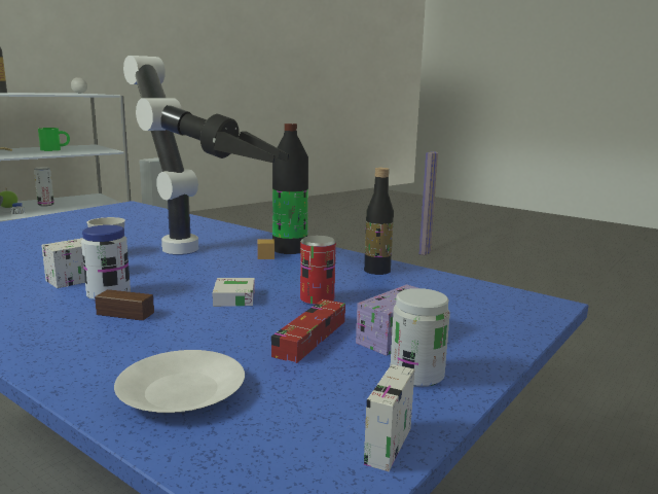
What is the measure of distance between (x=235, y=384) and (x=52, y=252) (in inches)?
22.72

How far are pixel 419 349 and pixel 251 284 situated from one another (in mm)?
433

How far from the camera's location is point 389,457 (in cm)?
60.9

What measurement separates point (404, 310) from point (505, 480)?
102.6 centimetres

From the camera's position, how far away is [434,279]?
4.073 feet

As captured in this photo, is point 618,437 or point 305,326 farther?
point 618,437

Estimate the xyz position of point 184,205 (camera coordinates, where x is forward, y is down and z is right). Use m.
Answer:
(1.363, -0.099, -0.345)

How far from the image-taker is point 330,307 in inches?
38.35

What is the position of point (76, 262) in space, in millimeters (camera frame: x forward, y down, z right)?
(1150, 32, -508)

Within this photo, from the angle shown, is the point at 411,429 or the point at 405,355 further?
the point at 405,355

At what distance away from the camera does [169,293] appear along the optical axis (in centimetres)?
112.0

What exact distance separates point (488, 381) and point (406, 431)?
0.196m

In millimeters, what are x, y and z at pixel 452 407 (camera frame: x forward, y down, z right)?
(743, 208, 161)

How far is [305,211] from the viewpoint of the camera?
139.8 cm

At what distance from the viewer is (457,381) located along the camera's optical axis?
80.9 centimetres

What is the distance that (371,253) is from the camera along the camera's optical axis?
1.256 m

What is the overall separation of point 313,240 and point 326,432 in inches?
17.64

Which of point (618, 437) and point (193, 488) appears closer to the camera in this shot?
point (193, 488)

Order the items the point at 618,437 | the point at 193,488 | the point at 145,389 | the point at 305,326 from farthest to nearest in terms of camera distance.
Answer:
the point at 618,437 > the point at 305,326 > the point at 145,389 > the point at 193,488

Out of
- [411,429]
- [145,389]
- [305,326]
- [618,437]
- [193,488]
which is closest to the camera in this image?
[193,488]

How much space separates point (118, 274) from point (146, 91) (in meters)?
0.427

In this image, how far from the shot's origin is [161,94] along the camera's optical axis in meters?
1.237

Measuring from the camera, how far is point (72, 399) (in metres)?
0.739
